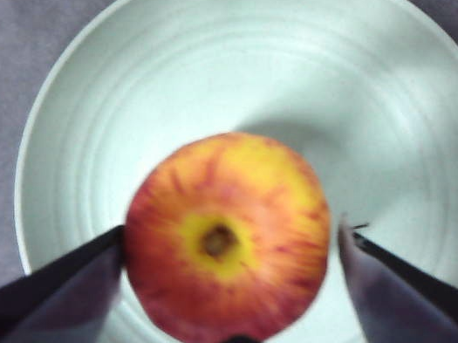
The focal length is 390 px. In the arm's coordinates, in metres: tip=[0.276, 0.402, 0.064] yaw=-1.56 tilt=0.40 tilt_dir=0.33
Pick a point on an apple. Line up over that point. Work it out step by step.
Apple: at (228, 240)
Spot straight below the gripper: (234, 236)
Offset right in the picture ≈ 0.001 m
Offset up in the picture ≈ 0.003 m
Picture right, in the arm's axes = (cos(yaw), sin(yaw)) = (cos(-1.56), sin(-1.56)) = (0.011, -1.000)
Picture up, in the arm's axes = (-sin(yaw), cos(yaw)) = (1.000, 0.011)
Move = offset right × picture right + offset up × picture up = 0.001 × (0.011, -1.000) + 0.003 × (1.000, 0.011) = (0.003, -0.001) m
Goal = tip + move = (0.276, 0.402) + (0.003, -0.001) = (0.279, 0.401) m
Distance to move = √(0.003² + (-0.001)²) = 0.003 m
Lined up already (within 0.02 m)? 0.003 < 0.02, so yes
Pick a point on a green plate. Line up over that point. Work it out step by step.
Green plate: at (210, 57)
Spot straight below the gripper: (234, 236)
Offset right in the picture ≈ -0.017 m
Offset up in the picture ≈ 0.073 m
Picture right, in the arm's axes = (cos(yaw), sin(yaw)) = (cos(-1.56), sin(-1.56)) = (0.011, -1.000)
Picture up, in the arm's axes = (-sin(yaw), cos(yaw)) = (1.000, 0.011)
Move = offset right × picture right + offset up × picture up = -0.017 × (0.011, -1.000) + 0.073 × (1.000, 0.011) = (0.073, 0.018) m
Goal = tip + move = (0.276, 0.402) + (0.073, 0.018) = (0.349, 0.420) m
Distance to move = √(0.073² + 0.018²) = 0.075 m
Lined up already (within 0.02 m)? 0.075 ≥ 0.02, so no
